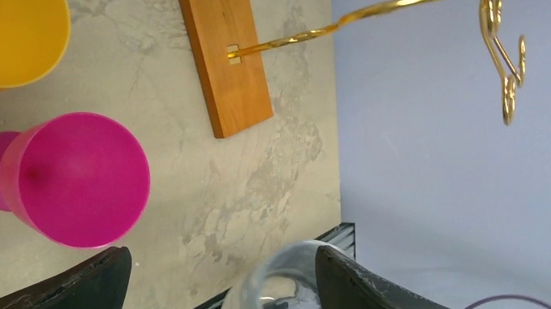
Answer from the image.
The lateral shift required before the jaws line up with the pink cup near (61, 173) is 14 cm left.
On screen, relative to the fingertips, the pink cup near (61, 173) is higher.
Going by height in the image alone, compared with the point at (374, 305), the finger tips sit higher.
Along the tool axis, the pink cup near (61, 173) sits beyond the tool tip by 13 cm.
